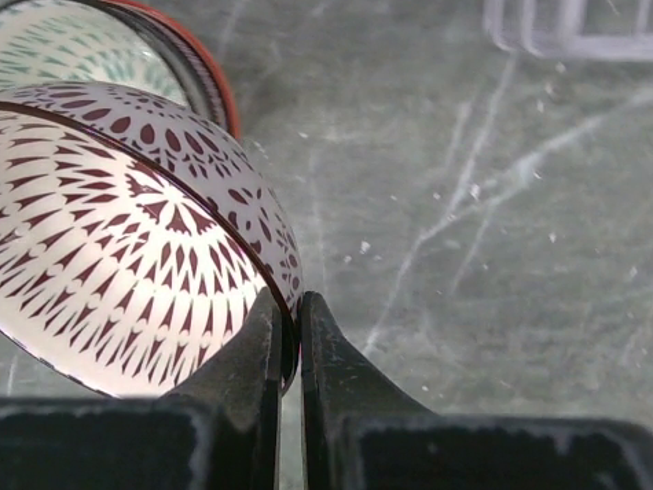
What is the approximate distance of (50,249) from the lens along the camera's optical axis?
170mm

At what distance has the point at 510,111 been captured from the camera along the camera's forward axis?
0.890 ft

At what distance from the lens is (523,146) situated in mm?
277

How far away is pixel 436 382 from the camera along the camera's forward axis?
0.340 metres

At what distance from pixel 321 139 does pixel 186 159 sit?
0.185m

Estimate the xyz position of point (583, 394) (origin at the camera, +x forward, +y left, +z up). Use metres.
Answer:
(0.329, -0.153, -0.089)

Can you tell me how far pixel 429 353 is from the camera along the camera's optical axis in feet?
1.090

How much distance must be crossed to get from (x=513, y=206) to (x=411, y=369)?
11.9 centimetres

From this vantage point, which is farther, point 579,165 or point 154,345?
point 579,165

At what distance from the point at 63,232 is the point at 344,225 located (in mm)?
167

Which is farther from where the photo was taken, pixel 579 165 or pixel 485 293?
pixel 485 293

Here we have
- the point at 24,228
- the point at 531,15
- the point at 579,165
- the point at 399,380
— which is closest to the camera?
the point at 24,228

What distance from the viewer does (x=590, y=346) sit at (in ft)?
1.036

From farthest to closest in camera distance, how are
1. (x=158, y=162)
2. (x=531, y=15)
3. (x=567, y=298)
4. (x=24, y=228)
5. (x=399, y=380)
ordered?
(x=399, y=380) → (x=567, y=298) → (x=531, y=15) → (x=24, y=228) → (x=158, y=162)

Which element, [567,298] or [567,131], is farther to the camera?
[567,298]

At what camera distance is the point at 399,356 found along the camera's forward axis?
33.6cm

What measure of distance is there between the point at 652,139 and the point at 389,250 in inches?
5.57

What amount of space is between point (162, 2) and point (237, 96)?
0.061 metres

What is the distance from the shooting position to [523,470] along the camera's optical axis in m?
0.033

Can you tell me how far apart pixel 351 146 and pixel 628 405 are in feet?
0.740

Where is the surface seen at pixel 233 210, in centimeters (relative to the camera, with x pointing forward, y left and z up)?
(11.4, 2.0, 0.7)

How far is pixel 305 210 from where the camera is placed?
30.7cm

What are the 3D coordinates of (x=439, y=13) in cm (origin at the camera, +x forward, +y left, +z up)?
(25.8, -5.4, 11.2)
